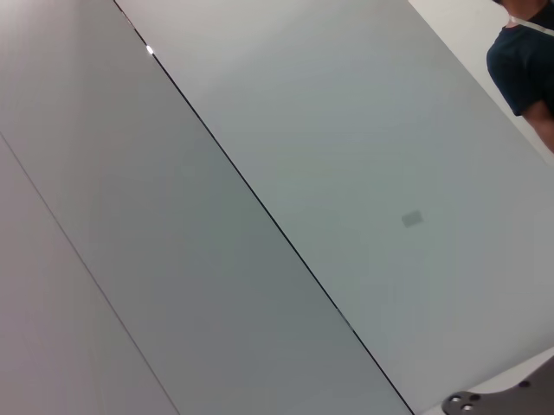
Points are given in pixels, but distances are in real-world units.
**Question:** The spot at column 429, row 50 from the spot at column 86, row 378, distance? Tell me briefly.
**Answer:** Estimated: 0.674 m.

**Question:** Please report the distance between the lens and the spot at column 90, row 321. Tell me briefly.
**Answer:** Depth: 0.578 m.

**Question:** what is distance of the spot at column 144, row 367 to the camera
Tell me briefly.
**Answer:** The spot at column 144, row 367 sits about 0.591 m away.

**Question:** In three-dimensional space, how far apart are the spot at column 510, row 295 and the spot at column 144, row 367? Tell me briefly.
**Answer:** My estimate is 0.564 m.

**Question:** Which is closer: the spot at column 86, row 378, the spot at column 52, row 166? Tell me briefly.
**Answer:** That's the spot at column 86, row 378.

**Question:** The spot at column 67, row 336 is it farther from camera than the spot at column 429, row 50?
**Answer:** no

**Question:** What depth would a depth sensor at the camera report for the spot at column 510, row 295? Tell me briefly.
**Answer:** Close to 0.825 m.

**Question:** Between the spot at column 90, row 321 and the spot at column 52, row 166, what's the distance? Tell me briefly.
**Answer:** The distance is about 0.206 m.

